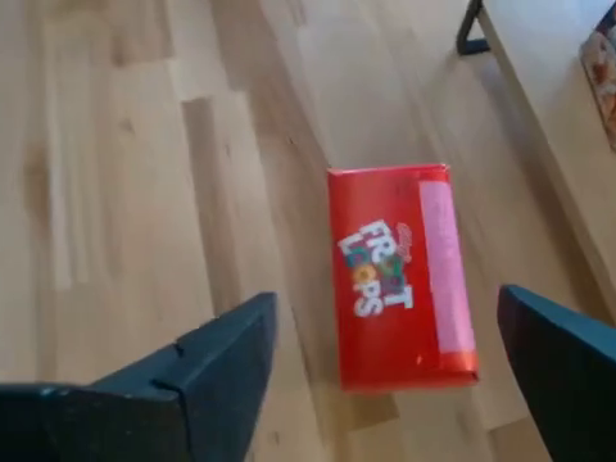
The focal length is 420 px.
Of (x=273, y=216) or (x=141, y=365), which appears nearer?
(x=141, y=365)

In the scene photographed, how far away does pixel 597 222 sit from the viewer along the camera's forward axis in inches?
8.04

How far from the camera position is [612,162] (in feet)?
0.702

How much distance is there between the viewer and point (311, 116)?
287 mm

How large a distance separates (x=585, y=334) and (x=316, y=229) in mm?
195

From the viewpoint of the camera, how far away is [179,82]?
301mm

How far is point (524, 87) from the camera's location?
0.765ft

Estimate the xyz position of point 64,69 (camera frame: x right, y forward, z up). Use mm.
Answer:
(-170, 309, 113)

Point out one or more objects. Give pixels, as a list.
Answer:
- red box [401, 275]

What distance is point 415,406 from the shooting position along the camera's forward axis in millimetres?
222

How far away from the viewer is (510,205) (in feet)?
0.843

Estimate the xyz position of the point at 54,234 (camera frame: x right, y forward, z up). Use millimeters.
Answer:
(-153, 268, -2)

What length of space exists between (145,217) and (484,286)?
21.2cm

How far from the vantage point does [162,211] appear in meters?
0.269

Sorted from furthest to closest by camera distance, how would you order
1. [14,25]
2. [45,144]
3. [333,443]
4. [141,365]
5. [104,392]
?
[14,25] → [45,144] → [333,443] → [141,365] → [104,392]

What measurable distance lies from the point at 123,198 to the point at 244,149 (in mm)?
81

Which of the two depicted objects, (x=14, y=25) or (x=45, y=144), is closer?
(x=45, y=144)

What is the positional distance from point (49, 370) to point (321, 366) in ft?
0.489
